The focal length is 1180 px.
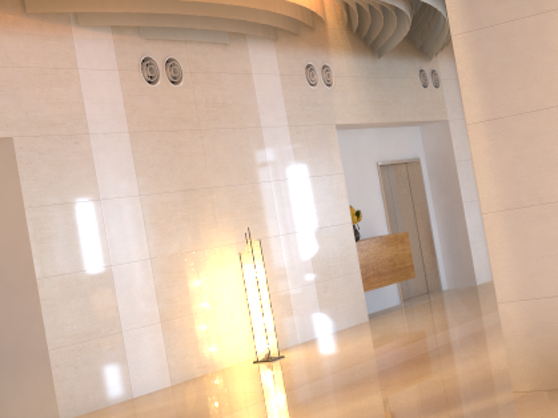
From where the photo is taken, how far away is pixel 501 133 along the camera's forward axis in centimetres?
805

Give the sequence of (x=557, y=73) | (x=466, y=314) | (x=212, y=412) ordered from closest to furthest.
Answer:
(x=557, y=73) < (x=212, y=412) < (x=466, y=314)

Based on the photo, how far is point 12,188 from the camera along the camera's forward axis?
35.0 feet

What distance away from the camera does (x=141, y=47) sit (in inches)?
486

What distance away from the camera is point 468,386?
8.73 meters

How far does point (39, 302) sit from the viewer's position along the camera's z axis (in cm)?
1059

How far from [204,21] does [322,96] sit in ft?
9.23

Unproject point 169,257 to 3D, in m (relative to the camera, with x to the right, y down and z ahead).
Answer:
(-1.13, 0.50, 12.20)

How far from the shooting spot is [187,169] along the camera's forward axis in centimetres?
1267

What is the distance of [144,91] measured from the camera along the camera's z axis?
40.2 feet

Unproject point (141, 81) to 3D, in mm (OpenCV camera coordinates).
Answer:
(-1426, -1321, 12253)

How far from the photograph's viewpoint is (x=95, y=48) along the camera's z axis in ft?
38.5

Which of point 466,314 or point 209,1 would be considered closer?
point 209,1

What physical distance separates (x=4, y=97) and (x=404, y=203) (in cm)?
889

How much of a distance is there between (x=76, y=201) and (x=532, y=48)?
497 cm

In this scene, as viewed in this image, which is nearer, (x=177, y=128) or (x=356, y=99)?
(x=177, y=128)

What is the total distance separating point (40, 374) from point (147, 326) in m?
1.41

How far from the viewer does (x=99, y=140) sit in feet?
37.9

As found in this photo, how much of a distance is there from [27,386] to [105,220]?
1784 mm

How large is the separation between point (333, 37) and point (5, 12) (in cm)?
594

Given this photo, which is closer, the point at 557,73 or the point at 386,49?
the point at 557,73

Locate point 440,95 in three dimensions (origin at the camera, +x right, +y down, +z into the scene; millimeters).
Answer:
(2481, -1754, 18233)

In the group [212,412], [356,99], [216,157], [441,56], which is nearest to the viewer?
[212,412]
